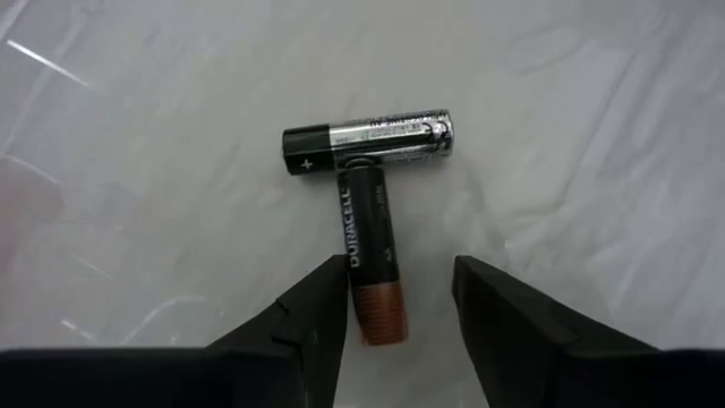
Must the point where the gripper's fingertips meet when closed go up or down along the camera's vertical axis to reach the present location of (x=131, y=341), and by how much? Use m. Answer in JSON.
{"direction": "down", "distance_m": 0.023}

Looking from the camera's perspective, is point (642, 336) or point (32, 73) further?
point (32, 73)

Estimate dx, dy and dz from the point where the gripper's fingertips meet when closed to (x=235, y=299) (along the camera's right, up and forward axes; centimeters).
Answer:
(-5.0, -0.9, 0.3)

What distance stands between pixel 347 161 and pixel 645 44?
9.7 cm

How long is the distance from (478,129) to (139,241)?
0.370 ft

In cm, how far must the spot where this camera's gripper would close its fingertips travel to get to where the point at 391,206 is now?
1.9

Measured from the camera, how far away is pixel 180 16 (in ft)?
0.41

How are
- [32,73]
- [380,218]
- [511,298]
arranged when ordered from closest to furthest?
1. [511,298]
2. [380,218]
3. [32,73]

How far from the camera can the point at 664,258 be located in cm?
10.3

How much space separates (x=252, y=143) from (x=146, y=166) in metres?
0.04

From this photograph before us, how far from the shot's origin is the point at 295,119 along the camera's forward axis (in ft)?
0.38

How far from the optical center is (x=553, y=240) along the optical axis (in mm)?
106

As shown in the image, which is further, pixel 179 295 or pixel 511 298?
pixel 179 295

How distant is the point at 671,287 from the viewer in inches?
4.02

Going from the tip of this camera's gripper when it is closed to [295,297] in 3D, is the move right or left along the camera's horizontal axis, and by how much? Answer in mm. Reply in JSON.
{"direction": "left", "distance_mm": 25}

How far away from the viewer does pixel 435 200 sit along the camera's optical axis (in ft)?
0.36

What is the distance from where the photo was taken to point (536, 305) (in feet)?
0.24

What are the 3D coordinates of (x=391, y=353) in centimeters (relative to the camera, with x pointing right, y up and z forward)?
(0.8, -4.3, 10.7)

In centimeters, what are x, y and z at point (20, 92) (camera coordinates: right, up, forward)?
(-12.0, 4.0, 12.7)

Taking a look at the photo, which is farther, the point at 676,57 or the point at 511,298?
the point at 676,57

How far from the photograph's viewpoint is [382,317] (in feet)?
0.32

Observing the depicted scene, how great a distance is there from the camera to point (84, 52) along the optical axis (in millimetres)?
126

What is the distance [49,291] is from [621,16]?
201 mm

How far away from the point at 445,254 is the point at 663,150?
71mm

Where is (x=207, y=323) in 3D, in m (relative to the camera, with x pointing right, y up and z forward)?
(-0.049, -0.036, 0.113)

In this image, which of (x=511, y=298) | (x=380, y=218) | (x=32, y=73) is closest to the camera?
(x=511, y=298)

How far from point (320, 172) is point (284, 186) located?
14mm
